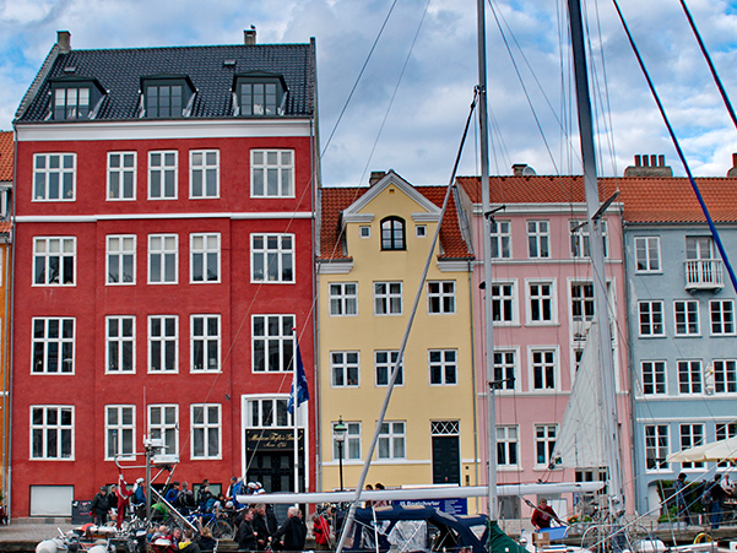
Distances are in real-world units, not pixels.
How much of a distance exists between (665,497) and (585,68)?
19747mm

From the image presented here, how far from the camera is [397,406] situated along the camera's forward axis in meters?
42.5

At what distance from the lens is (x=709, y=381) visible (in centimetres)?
4528

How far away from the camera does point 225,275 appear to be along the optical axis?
42.6m

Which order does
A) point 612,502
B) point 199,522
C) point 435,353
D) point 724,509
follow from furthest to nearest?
point 435,353, point 724,509, point 199,522, point 612,502

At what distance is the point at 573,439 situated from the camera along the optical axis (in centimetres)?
2641

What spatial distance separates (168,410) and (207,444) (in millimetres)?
2158

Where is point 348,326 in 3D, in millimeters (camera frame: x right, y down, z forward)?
(-840, 2092, 42951)

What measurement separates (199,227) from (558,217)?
15.5 m

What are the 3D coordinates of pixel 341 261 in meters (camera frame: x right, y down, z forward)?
(-1.15, -0.60, 43.17)

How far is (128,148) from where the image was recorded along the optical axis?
1711 inches

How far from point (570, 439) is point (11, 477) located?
2441 centimetres

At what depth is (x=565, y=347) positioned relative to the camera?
44.4 meters

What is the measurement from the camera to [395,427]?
139 ft

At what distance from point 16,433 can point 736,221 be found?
106 ft

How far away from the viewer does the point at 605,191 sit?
159 ft

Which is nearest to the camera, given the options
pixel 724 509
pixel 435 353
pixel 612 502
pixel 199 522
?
pixel 612 502

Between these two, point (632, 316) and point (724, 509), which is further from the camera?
point (632, 316)

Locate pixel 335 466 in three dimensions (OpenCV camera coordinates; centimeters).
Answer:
(-137, 776, 4202)

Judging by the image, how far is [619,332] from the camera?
4412 cm

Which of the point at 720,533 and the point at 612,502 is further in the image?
the point at 720,533

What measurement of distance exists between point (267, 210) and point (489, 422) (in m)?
19.6

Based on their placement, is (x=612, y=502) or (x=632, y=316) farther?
(x=632, y=316)
